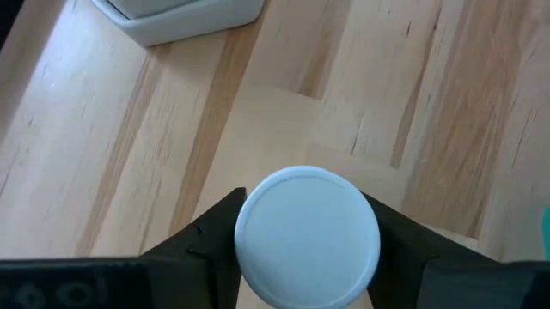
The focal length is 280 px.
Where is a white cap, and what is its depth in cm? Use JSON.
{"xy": [308, 234], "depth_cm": 6.7}
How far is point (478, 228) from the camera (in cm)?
12.7
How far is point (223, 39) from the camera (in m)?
0.148
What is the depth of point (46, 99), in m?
0.151
